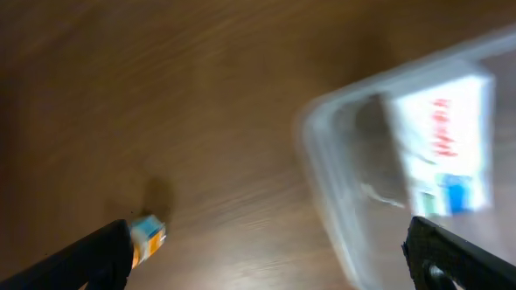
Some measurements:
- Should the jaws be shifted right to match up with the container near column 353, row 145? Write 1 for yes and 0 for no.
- 1
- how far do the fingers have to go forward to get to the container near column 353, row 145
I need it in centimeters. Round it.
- ~16 centimeters.
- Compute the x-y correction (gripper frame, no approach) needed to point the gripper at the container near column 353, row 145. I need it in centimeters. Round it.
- 8 centimeters right / 5 centimeters down.
